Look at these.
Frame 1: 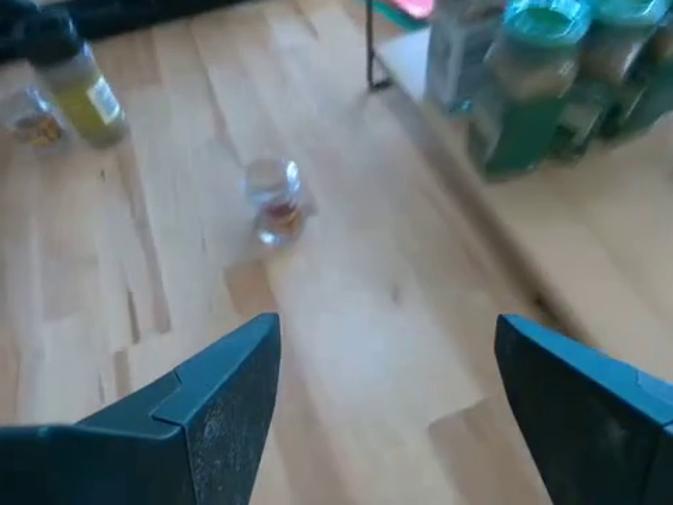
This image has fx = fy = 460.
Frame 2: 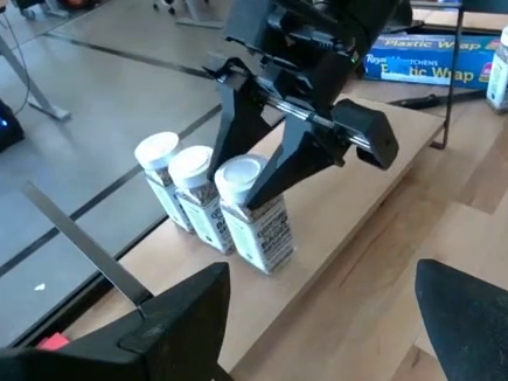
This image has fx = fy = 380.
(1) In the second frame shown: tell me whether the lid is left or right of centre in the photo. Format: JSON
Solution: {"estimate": "left"}
